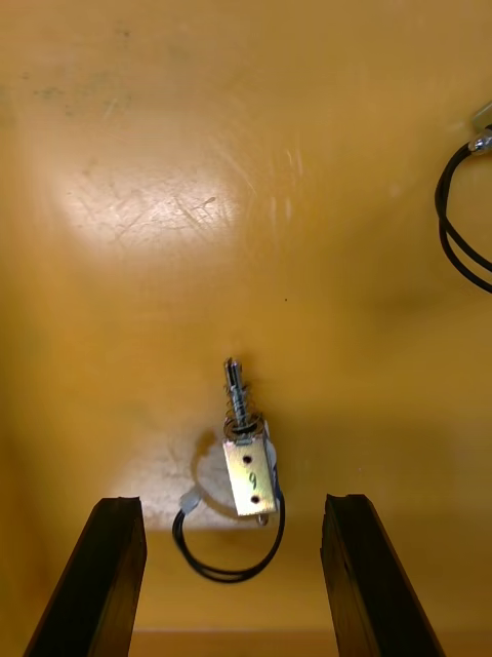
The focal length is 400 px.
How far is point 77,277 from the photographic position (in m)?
0.132

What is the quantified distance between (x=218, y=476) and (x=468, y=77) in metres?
0.146

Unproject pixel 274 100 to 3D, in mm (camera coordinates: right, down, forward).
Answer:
(11, -62, 114)

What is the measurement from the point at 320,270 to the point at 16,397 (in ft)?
0.380

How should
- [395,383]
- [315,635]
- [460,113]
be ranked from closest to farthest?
1. [460,113]
2. [395,383]
3. [315,635]

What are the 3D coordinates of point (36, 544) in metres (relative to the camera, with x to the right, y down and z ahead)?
(-0.080, 0.090, 0.159)

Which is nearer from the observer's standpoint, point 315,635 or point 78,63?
point 78,63

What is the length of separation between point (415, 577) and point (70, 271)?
0.166 meters

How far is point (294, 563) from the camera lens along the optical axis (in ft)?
0.498

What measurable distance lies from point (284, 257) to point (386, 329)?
39 millimetres

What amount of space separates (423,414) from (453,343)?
0.025 m

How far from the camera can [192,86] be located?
0.377 ft

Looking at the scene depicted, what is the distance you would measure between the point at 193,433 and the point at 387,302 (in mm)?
79

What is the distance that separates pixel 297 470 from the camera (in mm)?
142

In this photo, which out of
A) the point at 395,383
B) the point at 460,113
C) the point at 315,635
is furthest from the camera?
the point at 315,635

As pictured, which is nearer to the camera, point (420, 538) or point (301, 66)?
point (301, 66)

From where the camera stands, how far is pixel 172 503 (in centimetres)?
15.0

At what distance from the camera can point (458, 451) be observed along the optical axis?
0.134 m

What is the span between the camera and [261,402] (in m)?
0.136

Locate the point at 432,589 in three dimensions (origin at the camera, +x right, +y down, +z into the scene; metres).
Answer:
(0.073, 0.101, 0.149)

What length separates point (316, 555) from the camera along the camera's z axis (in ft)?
0.493

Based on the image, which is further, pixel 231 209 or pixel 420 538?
pixel 420 538

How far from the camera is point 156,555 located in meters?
0.157
